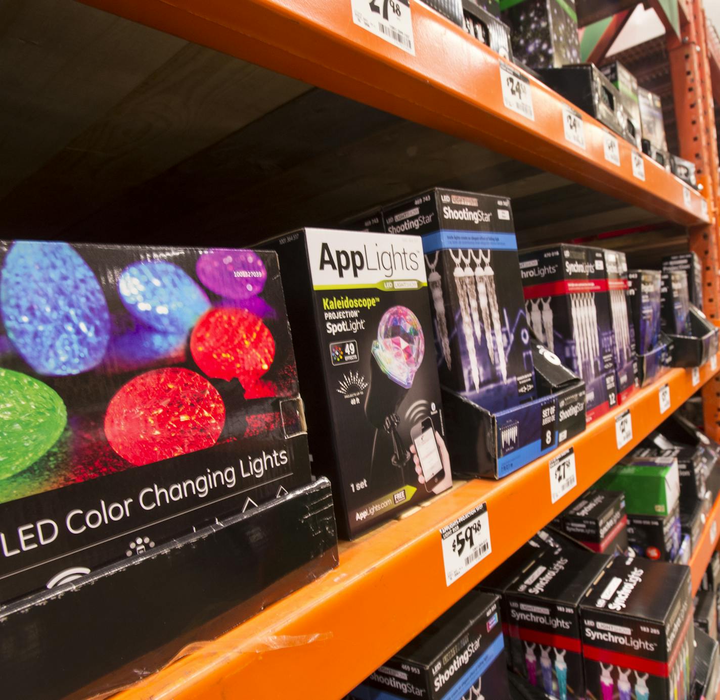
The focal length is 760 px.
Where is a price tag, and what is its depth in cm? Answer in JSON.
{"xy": [465, 542], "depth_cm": 79.9}
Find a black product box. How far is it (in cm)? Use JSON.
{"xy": [365, 369], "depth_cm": 77.5}
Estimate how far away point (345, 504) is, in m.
0.746
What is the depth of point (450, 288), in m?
0.901
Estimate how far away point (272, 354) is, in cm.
67.2
